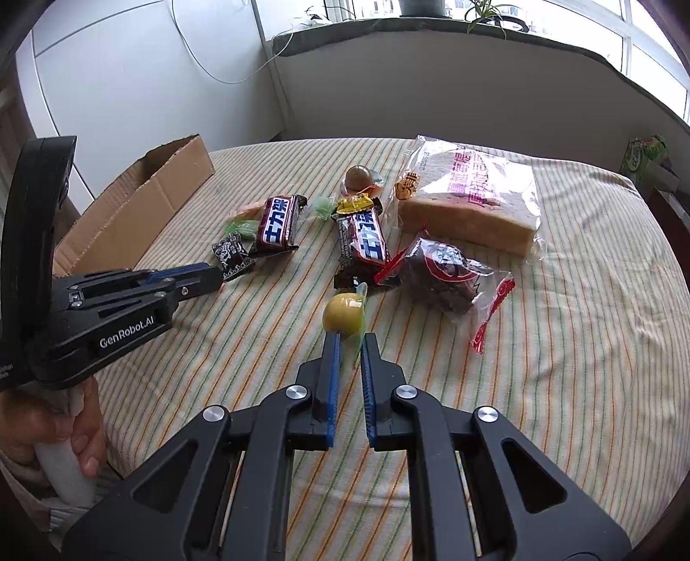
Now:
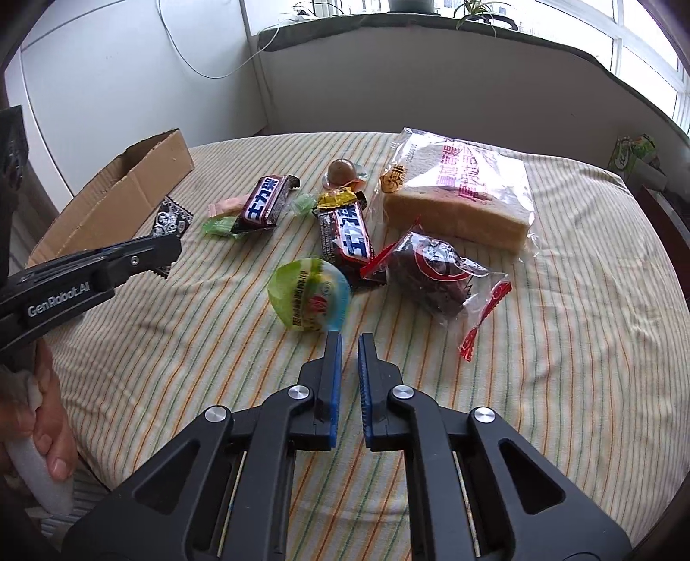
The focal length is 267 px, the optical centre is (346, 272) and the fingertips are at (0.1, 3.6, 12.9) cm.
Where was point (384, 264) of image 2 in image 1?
[396, 269]
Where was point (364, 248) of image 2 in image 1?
[380, 251]
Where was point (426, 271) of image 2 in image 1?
[436, 273]
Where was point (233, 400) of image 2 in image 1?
[255, 391]
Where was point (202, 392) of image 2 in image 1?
[225, 384]
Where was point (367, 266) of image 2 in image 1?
[382, 269]
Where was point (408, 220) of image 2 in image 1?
[419, 225]
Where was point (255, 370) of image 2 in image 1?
[276, 363]
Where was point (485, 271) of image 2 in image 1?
[490, 270]
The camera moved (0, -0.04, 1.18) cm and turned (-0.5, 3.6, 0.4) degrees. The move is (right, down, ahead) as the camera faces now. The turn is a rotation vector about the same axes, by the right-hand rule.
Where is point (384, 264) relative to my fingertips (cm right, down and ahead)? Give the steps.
Same point in image 1: (396, 269)
Lens distortion: small
With the camera's turn undone = (396, 269) rotated by (0.5, -3.6, -0.4) degrees = (379, 266)
Parallax in x = 379 - 384 = -5 px, too small to triangulate
Estimated depth ~ 14.1 cm
Right of the camera = (x - centre x) * depth / focal length = (384 - 346) * 14.1 / 267 = 2.0 cm
Down from the camera = (y - centre y) * depth / focal length = (264 - 272) * 14.1 / 267 = -0.4 cm
From the fingertips = (right, down, depth) - fingertips = (2.0, -0.4, 14.1) - (0.1, 3.6, 12.9) = (1.9, -4.0, 1.2) cm
Between the fingers? no
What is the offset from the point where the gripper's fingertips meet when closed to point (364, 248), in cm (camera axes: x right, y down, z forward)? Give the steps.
Same point in image 1: (380, 251)
Lens distortion: small
With the camera's turn undone = (380, 251) rotated by (0.5, -3.6, -0.4) degrees = (363, 249)
Parallax in x = 363 - 364 = -1 px, too small to triangulate
Estimated depth ~ 15.2 cm
Right of the camera = (x - centre x) * depth / focal length = (364 - 346) * 15.2 / 267 = 1.0 cm
Down from the camera = (y - centre y) * depth / focal length = (248 - 272) * 15.2 / 267 = -1.4 cm
From the fingertips = (right, down, depth) - fingertips = (1.0, -1.4, 15.2) - (0.1, 3.6, 12.9) = (0.9, -5.0, 2.3) cm
Between the fingers? no
